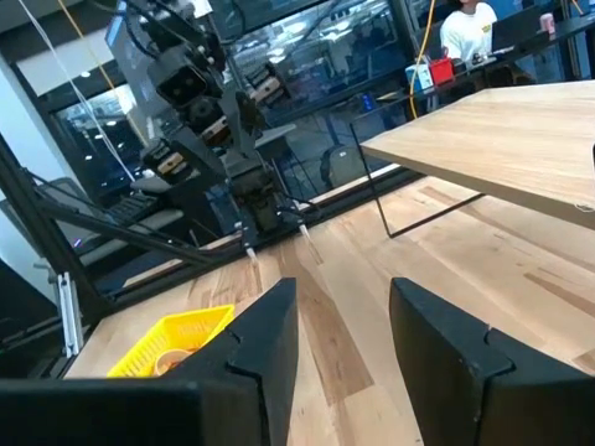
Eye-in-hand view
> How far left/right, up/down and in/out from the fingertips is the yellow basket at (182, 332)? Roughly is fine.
left by 7 in, down by 9 in, forward by 12 in
